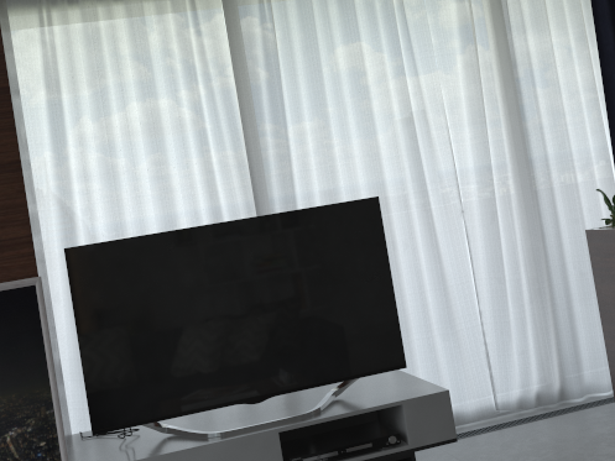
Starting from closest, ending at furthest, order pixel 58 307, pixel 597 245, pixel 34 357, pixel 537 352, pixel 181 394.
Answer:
pixel 34 357
pixel 181 394
pixel 597 245
pixel 58 307
pixel 537 352

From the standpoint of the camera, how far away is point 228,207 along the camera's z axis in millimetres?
5695

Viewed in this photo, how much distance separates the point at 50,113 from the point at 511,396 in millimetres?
2821

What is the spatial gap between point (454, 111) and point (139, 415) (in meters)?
2.55

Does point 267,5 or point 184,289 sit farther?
point 267,5

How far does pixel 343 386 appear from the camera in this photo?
4.52 meters

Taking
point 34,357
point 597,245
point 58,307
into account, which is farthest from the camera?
point 58,307

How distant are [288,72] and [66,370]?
186 cm

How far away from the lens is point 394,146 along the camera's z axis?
19.1 ft

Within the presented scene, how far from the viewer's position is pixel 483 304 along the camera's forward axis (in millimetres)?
5918

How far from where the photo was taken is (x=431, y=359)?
5.84 m

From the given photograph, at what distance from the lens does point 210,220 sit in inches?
223

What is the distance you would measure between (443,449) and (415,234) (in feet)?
3.70

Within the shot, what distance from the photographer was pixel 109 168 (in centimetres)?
554

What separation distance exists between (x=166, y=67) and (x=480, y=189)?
1799 mm

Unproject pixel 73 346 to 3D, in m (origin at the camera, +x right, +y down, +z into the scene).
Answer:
(-1.13, 0.56, 5.54)

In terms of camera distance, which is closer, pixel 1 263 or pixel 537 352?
pixel 1 263

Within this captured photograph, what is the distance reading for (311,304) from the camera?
14.4 ft

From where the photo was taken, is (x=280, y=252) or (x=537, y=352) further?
(x=537, y=352)

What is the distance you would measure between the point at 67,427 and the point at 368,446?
1.22 meters

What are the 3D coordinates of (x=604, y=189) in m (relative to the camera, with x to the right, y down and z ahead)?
(1.68, -0.23, 6.06)

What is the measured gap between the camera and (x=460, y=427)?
5.90 metres

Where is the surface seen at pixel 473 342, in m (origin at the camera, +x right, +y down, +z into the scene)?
(0.90, 0.61, 5.90)
